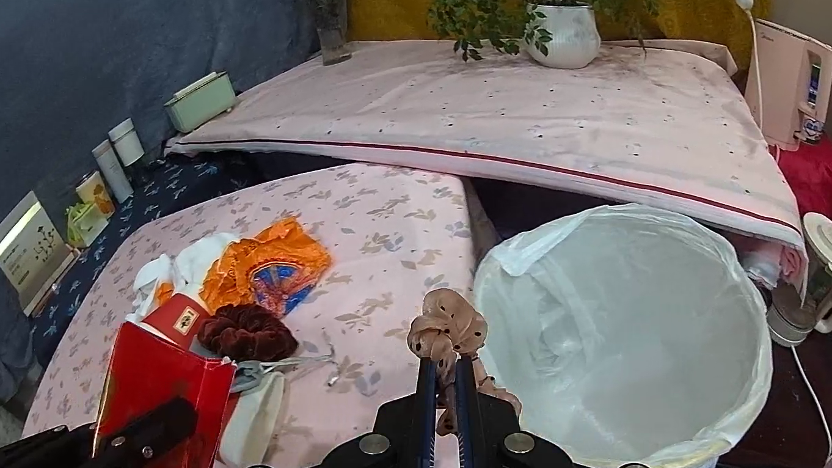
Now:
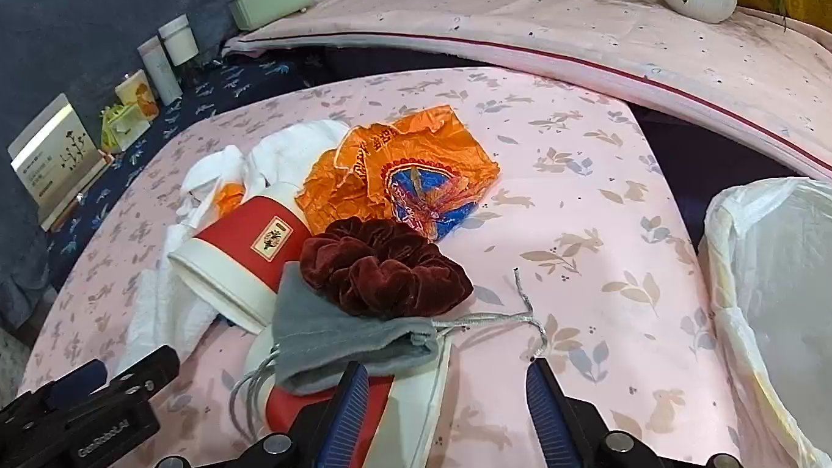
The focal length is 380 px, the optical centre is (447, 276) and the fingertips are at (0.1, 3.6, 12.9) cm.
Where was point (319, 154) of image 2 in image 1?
[212, 262]
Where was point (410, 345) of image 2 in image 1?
[244, 375]
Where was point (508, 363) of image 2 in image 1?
[317, 387]
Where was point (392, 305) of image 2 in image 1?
[239, 355]
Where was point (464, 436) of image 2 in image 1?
[288, 432]
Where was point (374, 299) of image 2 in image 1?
[230, 353]
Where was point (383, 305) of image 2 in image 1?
[235, 355]
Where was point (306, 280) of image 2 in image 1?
[201, 345]
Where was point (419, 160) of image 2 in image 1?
[277, 259]
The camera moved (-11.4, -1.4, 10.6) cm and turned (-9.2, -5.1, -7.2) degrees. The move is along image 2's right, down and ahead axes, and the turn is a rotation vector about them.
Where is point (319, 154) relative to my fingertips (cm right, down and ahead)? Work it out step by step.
Match in image 1: (212, 262)
Lens distortion: too large to triangulate
Depth by eye: about 26.7 cm
Right of the camera: about -9.7 cm
Down from the camera: about -9.3 cm
From the fingertips = (right, down, depth) - fingertips = (-9.7, -9.3, 26.7) - (0.1, 3.6, 12.9) = (-9.8, -12.9, 13.8) cm
If I closed now, would that point be between the fingertips? no
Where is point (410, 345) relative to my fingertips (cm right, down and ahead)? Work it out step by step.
Match in image 1: (244, 375)
Lens distortion: too large to triangulate
Depth by eye: about 15.6 cm
Right of the camera = (x - centre x) * depth / focal length = (410 - 447) * 15.6 / 380 = -1.5 cm
Down from the camera = (y - centre y) * depth / focal length = (345 - 276) * 15.6 / 380 = 2.8 cm
From the fingertips = (right, down, depth) - fingertips = (-1.5, 2.8, 15.6) - (0.1, 3.6, 12.9) = (-1.6, -0.8, 2.7) cm
If I closed now, would that point be between the fingertips? no
